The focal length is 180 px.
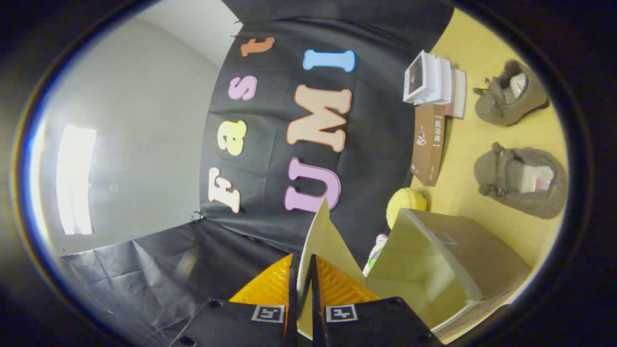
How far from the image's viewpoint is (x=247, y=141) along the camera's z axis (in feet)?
3.54

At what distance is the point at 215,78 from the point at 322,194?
4.529ft

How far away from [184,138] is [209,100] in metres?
0.41

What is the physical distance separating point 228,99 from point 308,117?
622 mm

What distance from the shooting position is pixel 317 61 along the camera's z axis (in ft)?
2.87

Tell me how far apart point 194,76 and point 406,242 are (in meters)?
1.71

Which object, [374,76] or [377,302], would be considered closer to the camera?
[377,302]

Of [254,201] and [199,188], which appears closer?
[254,201]

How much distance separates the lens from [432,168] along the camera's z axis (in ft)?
1.49

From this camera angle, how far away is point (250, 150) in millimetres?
1079

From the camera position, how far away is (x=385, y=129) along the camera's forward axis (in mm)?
846

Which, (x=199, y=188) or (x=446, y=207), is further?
(x=199, y=188)

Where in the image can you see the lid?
[324, 239]

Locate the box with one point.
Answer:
[447, 266]

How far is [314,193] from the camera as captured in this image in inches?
39.22

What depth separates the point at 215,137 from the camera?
3.820 ft

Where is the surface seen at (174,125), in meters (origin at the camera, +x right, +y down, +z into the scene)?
(-1.008, -0.443, 1.065)

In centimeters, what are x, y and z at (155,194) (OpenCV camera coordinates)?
(-117.5, 15.5, 103.0)

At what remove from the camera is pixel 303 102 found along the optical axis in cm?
94.0
